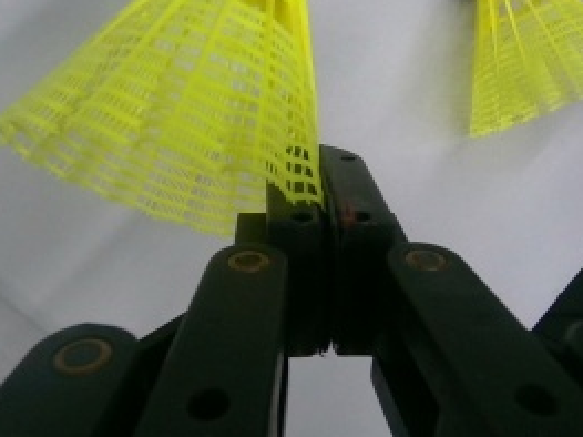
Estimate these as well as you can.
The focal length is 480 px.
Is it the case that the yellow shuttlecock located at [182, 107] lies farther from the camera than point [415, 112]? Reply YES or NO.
NO
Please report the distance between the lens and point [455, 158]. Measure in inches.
Approx. 8.4 in
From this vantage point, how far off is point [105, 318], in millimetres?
Approx. 171 mm
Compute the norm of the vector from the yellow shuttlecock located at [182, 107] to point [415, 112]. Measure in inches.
Approx. 5.1 in
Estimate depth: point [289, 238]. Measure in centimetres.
Approx. 8.8 cm
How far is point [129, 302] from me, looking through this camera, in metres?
Approx. 0.173 m
